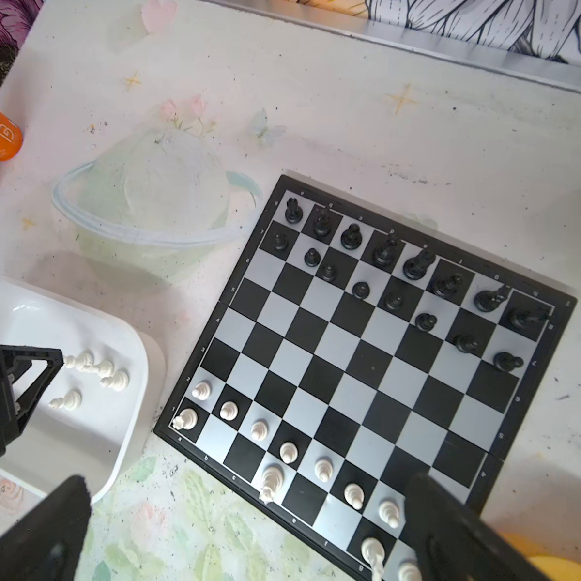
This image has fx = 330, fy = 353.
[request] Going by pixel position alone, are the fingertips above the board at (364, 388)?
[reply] No.
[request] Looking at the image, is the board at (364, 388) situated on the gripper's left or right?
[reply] Hmm, right.
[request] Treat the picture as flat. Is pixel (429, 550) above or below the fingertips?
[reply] In the picture, pixel (429, 550) is below the fingertips.
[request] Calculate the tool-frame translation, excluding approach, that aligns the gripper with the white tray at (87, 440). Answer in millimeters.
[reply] Shift 175 mm left and 200 mm down.
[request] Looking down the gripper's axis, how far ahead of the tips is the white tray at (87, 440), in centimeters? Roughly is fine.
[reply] Approx. 20 cm.
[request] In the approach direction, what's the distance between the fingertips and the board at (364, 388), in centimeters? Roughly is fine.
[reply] 17 cm more.
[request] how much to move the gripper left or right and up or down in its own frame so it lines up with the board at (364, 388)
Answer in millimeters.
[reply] It's 110 mm right and 110 mm down in the gripper's frame.
